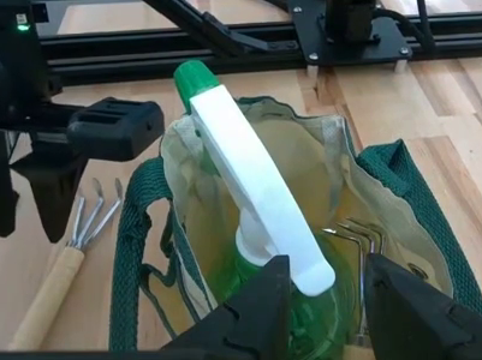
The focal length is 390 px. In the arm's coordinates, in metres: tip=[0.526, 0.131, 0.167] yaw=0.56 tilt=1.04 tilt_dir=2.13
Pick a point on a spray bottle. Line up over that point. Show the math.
Spray bottle: at (271, 245)
Where the gripper would land: (324, 302)
Gap right in the image ≈ -0.017 m
Gap up in the image ≈ 0.019 m
Image right, in the arm's axes = (cos(yaw), sin(yaw)) = (cos(0.56), sin(0.56)) = (0.847, 0.531)
Image up, in the arm's axes = (-sin(yaw), cos(yaw)) = (-0.531, 0.847)
Move = gap right × image right + gap up × image up = -0.017 × (0.847, 0.531) + 0.019 × (-0.531, 0.847) = (-0.024, 0.007) m
Target = tip + move = (0.526, 0.131) + (-0.024, 0.007) = (0.502, 0.138) m
Distance to move = √((-0.024)² + 0.007²) = 0.025 m
Lined up already (within 0.02 m)? 0.025 ≥ 0.02, so no
